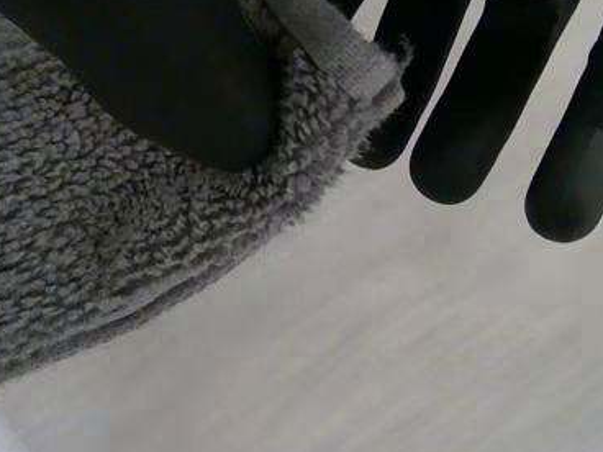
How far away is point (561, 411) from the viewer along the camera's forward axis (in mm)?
534

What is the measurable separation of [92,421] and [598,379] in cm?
42.3

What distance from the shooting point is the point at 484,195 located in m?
0.525

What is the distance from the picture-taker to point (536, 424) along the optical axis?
1.754 ft

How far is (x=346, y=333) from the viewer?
533mm

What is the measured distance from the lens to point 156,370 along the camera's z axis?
0.537 meters

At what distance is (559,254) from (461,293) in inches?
3.56

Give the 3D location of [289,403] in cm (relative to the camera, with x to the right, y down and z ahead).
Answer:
(-0.9, 14.6, 53.7)

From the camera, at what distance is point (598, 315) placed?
1.735ft

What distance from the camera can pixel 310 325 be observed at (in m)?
0.533

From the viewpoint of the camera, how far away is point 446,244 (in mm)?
528

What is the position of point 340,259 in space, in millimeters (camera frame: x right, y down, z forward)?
(32, 27, 530)

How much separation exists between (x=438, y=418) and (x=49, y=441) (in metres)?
0.317

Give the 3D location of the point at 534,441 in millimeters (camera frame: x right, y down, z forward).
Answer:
(199, 185, 535)

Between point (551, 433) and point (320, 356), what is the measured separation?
210 mm

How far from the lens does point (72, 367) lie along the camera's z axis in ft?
1.764

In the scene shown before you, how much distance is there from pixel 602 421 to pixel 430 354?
163mm

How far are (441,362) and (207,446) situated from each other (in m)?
0.205
